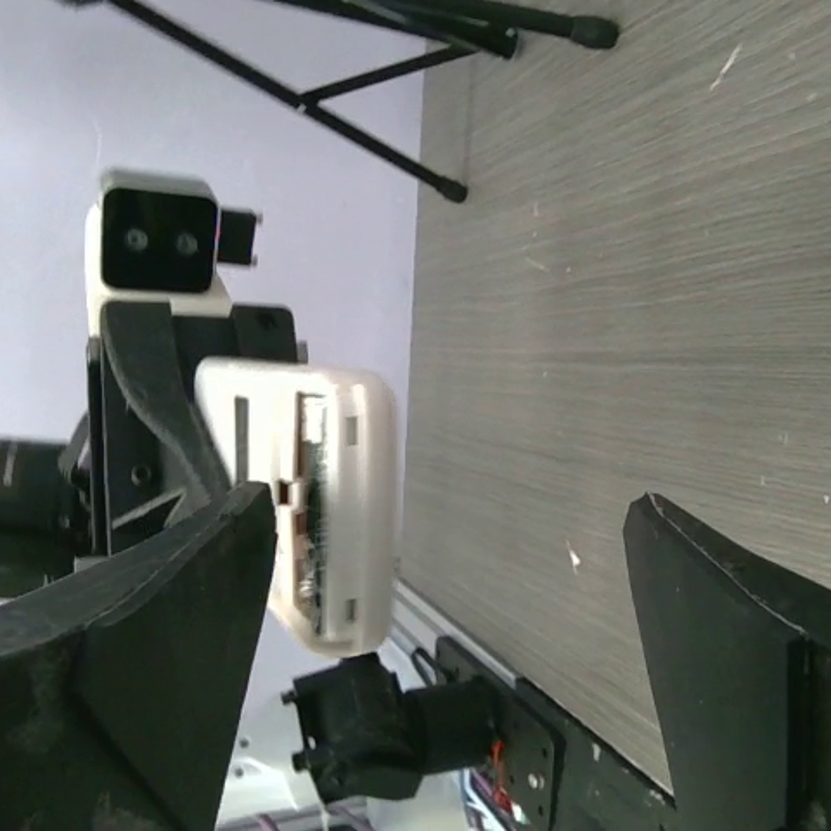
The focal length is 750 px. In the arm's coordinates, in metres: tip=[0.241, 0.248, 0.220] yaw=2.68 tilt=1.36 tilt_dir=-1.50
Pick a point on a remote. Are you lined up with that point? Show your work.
Remote: pixel (315, 485)
Spot straight below the gripper: (449, 502)
Error right in the image ≈ -0.001 m
Error up in the image ≈ 0.002 m
Image right, in the arm's axes = (cos(yaw), sin(yaw)) = (cos(2.68), sin(2.68)) = (-0.895, 0.445)
Image up, in the arm's axes = (-sin(yaw), cos(yaw)) = (-0.445, -0.895)
Move = error right · image right + error up · image up = -0.001 · (-0.895, 0.445) + 0.002 · (-0.445, -0.895) = (0.000, -0.002) m
New position = tip + move = (0.241, 0.248) + (0.000, -0.002) = (0.241, 0.246) m
Distance to move = √(0.000² + (-0.002)²) = 0.002 m
Lined up (within 0.02 m)? 0.002 < 0.02, so yes
